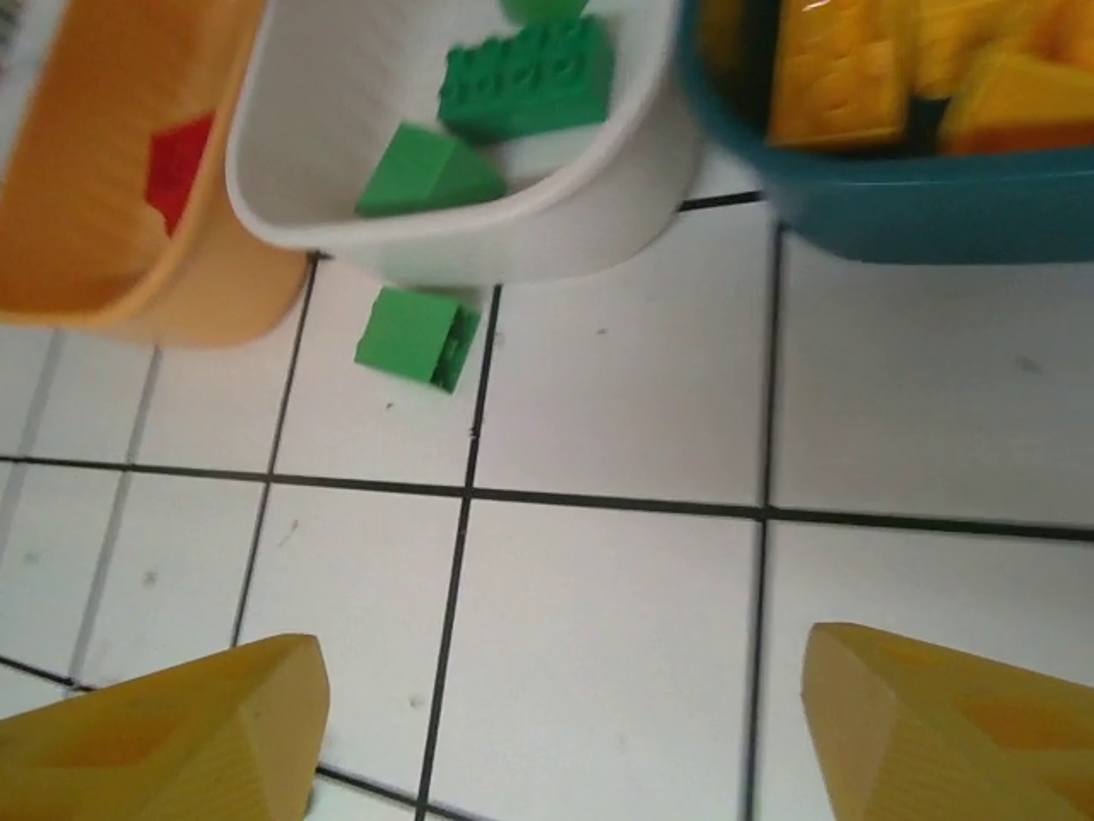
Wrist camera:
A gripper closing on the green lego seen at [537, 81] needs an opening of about 35 mm.
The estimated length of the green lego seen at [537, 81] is 66 mm.
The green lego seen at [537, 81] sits 237 mm from the camera.
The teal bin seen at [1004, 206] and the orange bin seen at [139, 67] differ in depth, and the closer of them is the teal bin.
